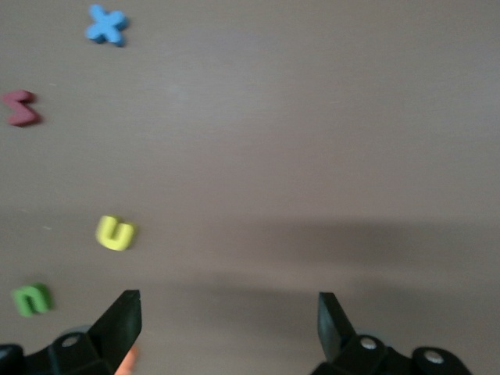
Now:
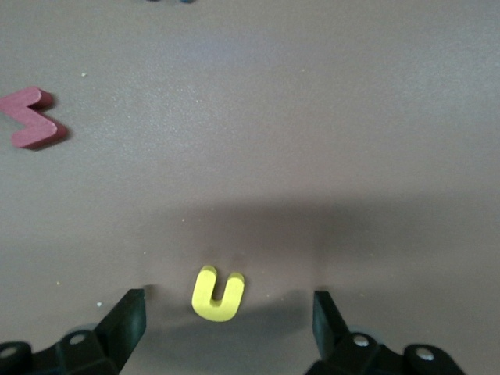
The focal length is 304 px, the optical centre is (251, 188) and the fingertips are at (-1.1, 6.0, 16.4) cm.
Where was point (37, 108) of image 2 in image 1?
[23, 102]
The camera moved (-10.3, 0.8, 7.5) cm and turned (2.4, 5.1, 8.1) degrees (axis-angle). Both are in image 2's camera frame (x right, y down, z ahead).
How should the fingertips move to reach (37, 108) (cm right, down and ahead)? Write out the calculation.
Same point in image 1: (23, 102)
Lens distortion: small
Corrected for the turn = (23, 102) rotated by (-2.4, -5.1, -8.1) degrees = (-30, 147)
Shift in x = -30 - 37 = -67 px
Pixels from centre = -30 - 251 = -281 px
Depth = (focal length * move right - pixels from centre * move ahead) / shift = (304 * (-10.3) - (-281) * 7.5) / (-67) = (-3131.2 - (-2107.5)) / (-67) = -1023.7 / (-67) = 15.3 cm
Right of the camera ≈ -11.0 cm
Down from the camera ≈ -4.1 cm
Offset = (right, down, depth) - fingertips = (-11.0, -4.1, 15.3) - (-1.1, 6.0, 16.4) = (-9.9, -10.1, -1.1) cm
Between the fingers? no
